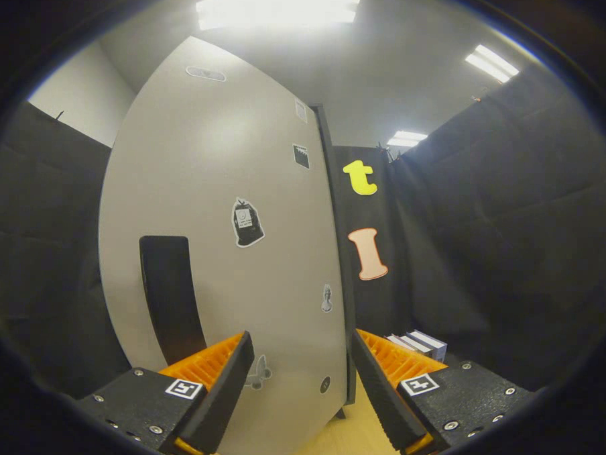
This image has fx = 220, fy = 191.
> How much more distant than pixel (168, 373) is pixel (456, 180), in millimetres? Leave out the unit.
934
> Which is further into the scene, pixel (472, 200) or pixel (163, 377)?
pixel (472, 200)
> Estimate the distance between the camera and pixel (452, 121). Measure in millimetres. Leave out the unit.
959
